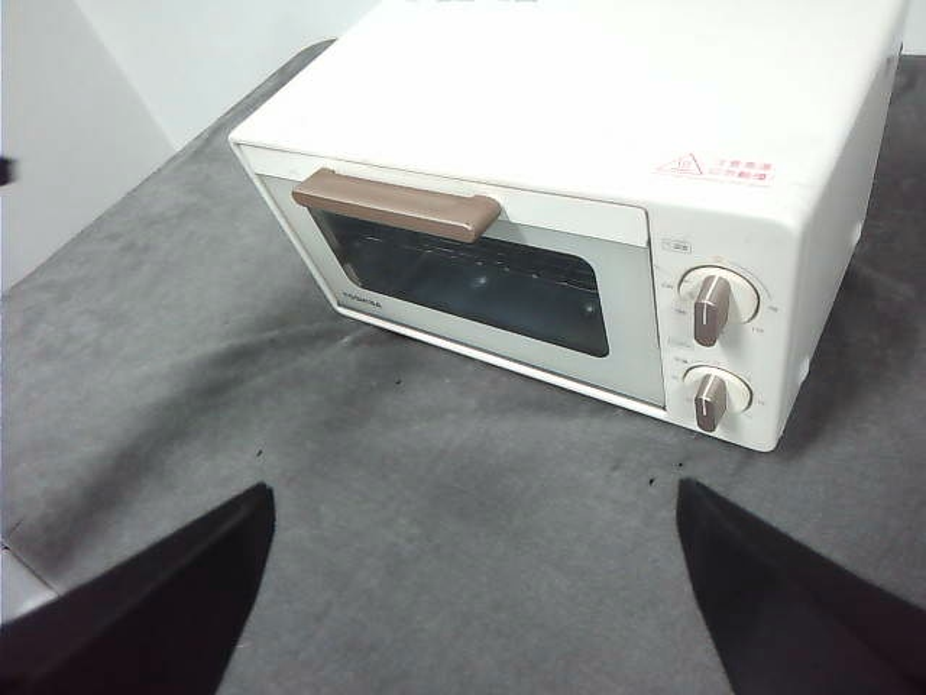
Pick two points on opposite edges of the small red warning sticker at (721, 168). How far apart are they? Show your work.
True size ≈ 4.5 cm
Opposite edges: (665, 162), (773, 174)
Apparent size = sqrt((773 - 665)^2 + (174 - 162)^2) = 109 px
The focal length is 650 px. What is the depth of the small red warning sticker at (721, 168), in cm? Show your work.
Depth = focal length * true size / apparent size = 650 * 4.5 / 109 = 26.8 cm
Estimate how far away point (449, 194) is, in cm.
35.2
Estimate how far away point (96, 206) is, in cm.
145.2
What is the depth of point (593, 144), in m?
0.320
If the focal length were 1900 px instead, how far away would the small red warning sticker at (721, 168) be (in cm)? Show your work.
Depth = focal length * true size / apparent size = 1900 * 4.5 / 109 = 78.4 cm
